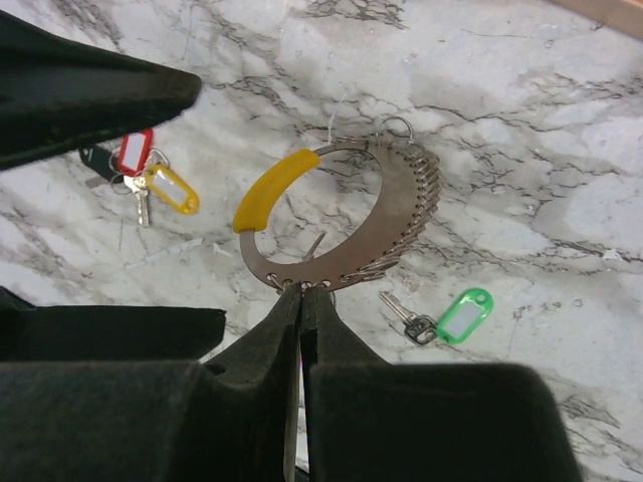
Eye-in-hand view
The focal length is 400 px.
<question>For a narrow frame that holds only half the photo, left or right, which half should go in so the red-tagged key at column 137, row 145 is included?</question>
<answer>Left.</answer>
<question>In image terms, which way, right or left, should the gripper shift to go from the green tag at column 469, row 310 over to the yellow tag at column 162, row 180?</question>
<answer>Left.</answer>
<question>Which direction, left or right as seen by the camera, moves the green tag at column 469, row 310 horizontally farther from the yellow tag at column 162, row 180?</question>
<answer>Right.</answer>
